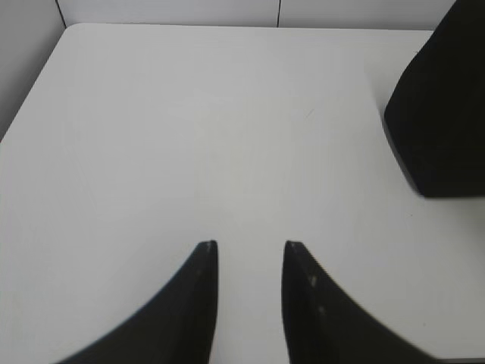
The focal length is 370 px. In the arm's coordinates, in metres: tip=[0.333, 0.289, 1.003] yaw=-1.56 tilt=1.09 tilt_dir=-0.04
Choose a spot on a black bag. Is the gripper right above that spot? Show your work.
Black bag: pixel (439, 121)
Going straight down, the gripper lands: below the image
Error right in the image ≈ 0.200 m
Error up in the image ≈ 0.228 m
Image right, in the arm's axes = (cos(yaw), sin(yaw)) = (cos(-1.56), sin(-1.56)) = (0.011, -1.000)
Image up, in the arm's axes = (-sin(yaw), cos(yaw)) = (1.000, 0.011)
Move = error right × image right + error up × image up = 0.200 × (0.011, -1.000) + 0.228 × (1.000, 0.011) = (0.230, -0.197) m
Target = tip + move = (0.333, 0.289) + (0.230, -0.197) = (0.563, 0.092) m
Length of the move = √(0.230² + (-0.197)²) = 0.303 m
Lined up (within 0.02 m)? 0.303 ≥ 0.02, so no
